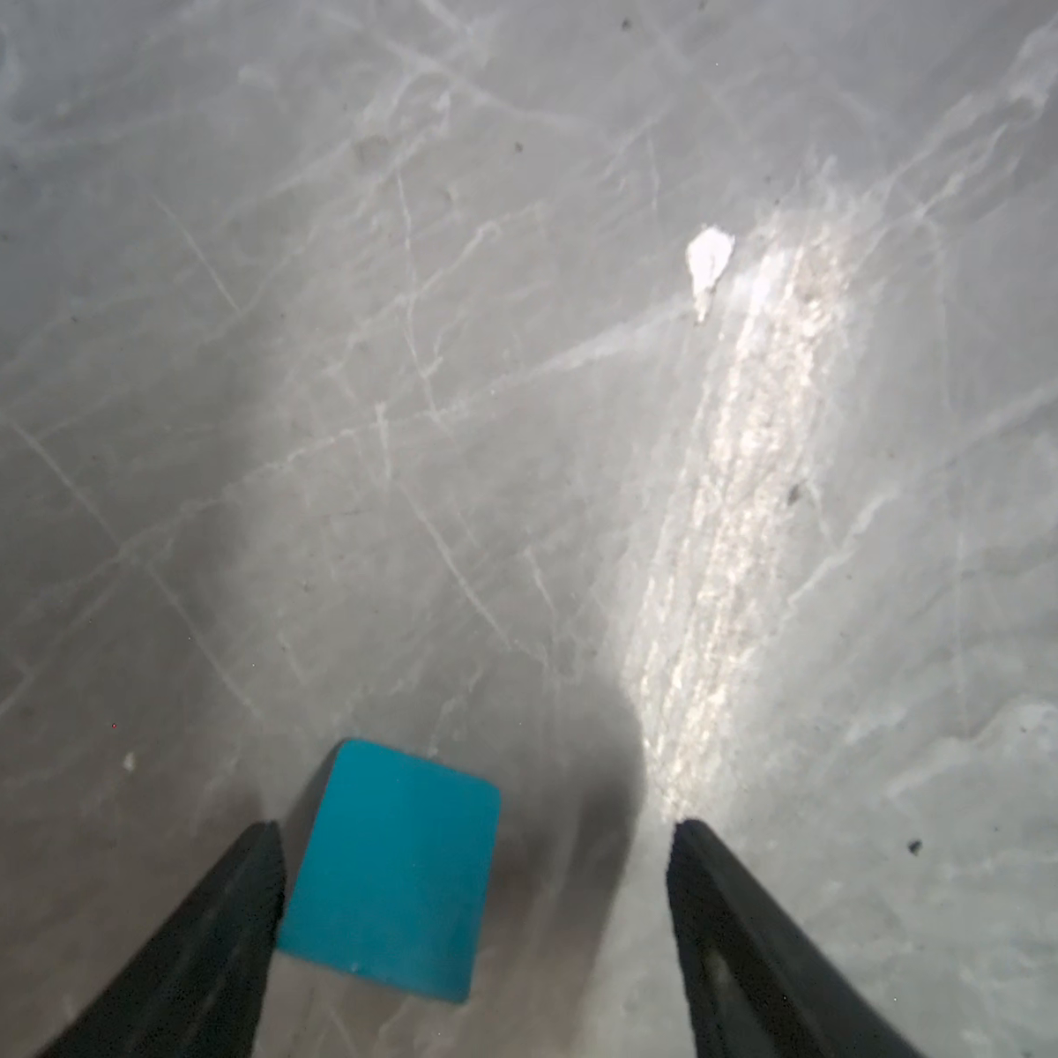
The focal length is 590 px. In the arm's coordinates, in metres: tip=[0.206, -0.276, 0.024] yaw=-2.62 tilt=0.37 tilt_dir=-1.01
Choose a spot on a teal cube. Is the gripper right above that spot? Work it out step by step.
Teal cube: pixel (390, 871)
Where the gripper would land: (473, 844)
Gap right in the picture ≈ -0.012 m
Gap up in the picture ≈ -0.001 m
Picture right, in the arm's axes = (cos(yaw), sin(yaw)) = (cos(-2.62), sin(-2.62)) = (-0.867, -0.498)
Picture up, in the arm's axes = (-sin(yaw), cos(yaw)) = (0.498, -0.867)
Move = gap right × picture right + gap up × picture up = -0.012 × (-0.867, -0.498) + (-0.001) × (0.498, -0.867) = (0.010, 0.007) m
Target = tip + move = (0.206, -0.276) + (0.010, 0.007) = (0.216, -0.269) m
Distance to move = √(0.010² + 0.007²) = 0.012 m
Lined up (within 0.02 m)? 0.012 < 0.02, so yes
